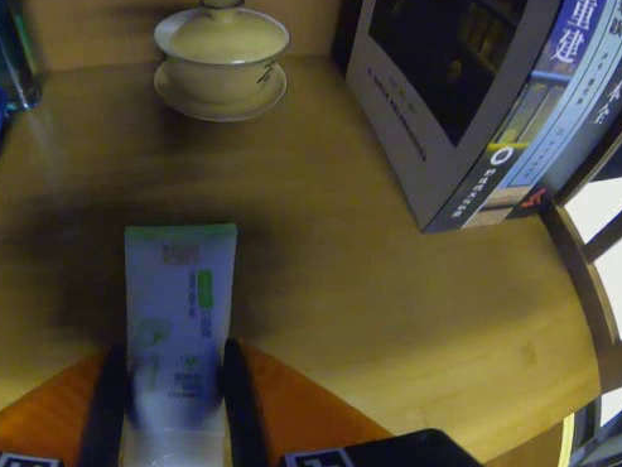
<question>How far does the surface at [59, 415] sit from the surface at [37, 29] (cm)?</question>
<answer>31.7 centimeters</answer>
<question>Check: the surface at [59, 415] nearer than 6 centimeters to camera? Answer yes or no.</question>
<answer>no</answer>
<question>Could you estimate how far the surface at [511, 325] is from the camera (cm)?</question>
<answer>22.7 centimeters</answer>
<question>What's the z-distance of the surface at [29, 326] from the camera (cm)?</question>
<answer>16.5 centimeters</answer>
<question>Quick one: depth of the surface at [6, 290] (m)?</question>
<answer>0.171 meters</answer>
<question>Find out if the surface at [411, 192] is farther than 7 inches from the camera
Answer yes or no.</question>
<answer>yes</answer>
